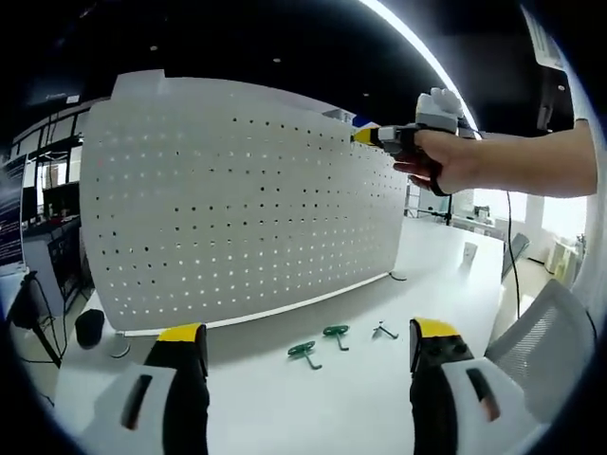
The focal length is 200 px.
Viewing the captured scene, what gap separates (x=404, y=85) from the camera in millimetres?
2322

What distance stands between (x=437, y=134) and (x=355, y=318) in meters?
0.348

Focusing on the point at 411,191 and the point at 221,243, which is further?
the point at 411,191

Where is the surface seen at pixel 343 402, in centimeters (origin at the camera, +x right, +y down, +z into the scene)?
(4.6, 21.1, 17.7)

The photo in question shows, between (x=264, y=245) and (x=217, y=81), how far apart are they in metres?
2.992

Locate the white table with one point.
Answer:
[313, 409]

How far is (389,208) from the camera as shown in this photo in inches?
19.29

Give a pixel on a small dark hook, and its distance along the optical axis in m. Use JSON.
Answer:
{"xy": [382, 329], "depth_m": 0.311}

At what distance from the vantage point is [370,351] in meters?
0.270

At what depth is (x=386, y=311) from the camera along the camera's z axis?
380 millimetres

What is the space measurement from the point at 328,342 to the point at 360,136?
0.354m

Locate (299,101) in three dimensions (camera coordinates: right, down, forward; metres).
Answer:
(-0.122, -2.117, 2.786)

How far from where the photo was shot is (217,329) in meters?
0.295

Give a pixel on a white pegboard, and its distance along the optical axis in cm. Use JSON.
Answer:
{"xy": [237, 199], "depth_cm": 27.9}

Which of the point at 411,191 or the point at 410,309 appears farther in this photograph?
the point at 411,191

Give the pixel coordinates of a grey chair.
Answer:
(537,340)

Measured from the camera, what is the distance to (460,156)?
0.177m

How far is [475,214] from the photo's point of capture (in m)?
2.756

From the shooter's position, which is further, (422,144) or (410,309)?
(410,309)

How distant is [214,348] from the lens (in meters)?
0.250

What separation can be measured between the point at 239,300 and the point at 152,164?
0.255m
